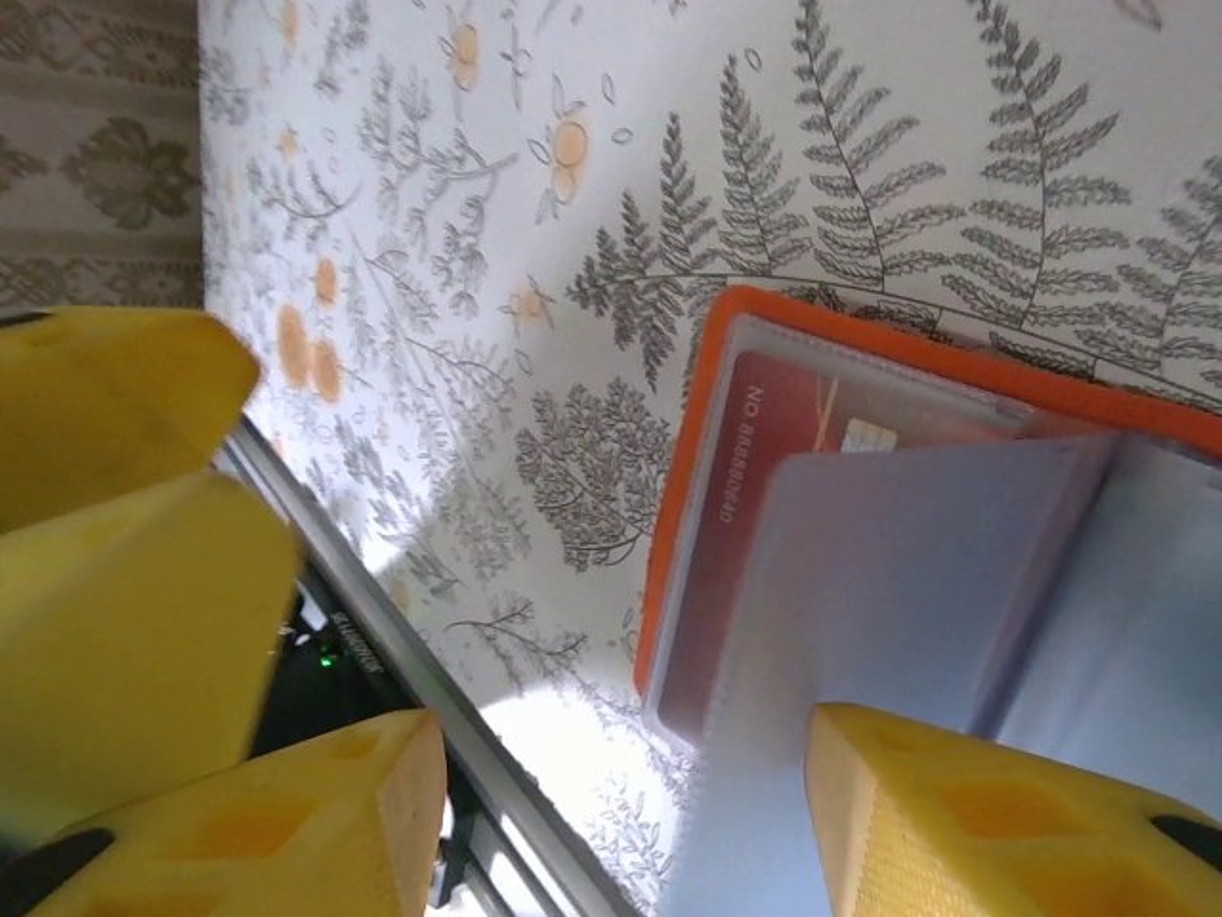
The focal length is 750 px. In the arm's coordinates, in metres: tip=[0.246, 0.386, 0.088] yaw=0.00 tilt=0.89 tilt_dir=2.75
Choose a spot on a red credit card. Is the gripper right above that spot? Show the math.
Red credit card: at (770, 421)
Going straight down, the gripper lands at: (776, 671)
Offset right in the image ≈ -0.016 m
Offset up in the image ≈ 0.036 m
Image right, in the arm's axes = (cos(yaw), sin(yaw)) = (cos(0.00), sin(0.00)) = (1.000, 0.000)
Image up, in the arm's axes = (-sin(yaw), cos(yaw)) = (0.000, 1.000)
Move = offset right × image right + offset up × image up = -0.016 × (1.000, 0.000) + 0.036 × (0.000, 1.000) = (-0.016, 0.036) m
Goal = tip + move = (0.246, 0.386) + (-0.016, 0.036) = (0.230, 0.422) m
Length of the move = √((-0.016)² + 0.036²) = 0.039 m
Lined up (within 0.02 m)? 0.039 ≥ 0.02, so no
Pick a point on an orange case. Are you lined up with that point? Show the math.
Orange case: at (1093, 402)
Going straight down, the gripper lands at: (776, 671)
Offset right in the image ≈ 0.031 m
Offset up in the image ≈ 0.041 m
Image right, in the arm's axes = (cos(yaw), sin(yaw)) = (cos(0.00), sin(0.00)) = (1.000, 0.000)
Image up, in the arm's axes = (-sin(yaw), cos(yaw)) = (0.000, 1.000)
Move = offset right × image right + offset up × image up = 0.031 × (1.000, 0.000) + 0.041 × (0.000, 1.000) = (0.031, 0.041) m
Goal = tip + move = (0.246, 0.386) + (0.031, 0.041) = (0.277, 0.427) m
Length of the move = √(0.031² + 0.041²) = 0.051 m
Lined up (within 0.02 m)? 0.051 ≥ 0.02, so no
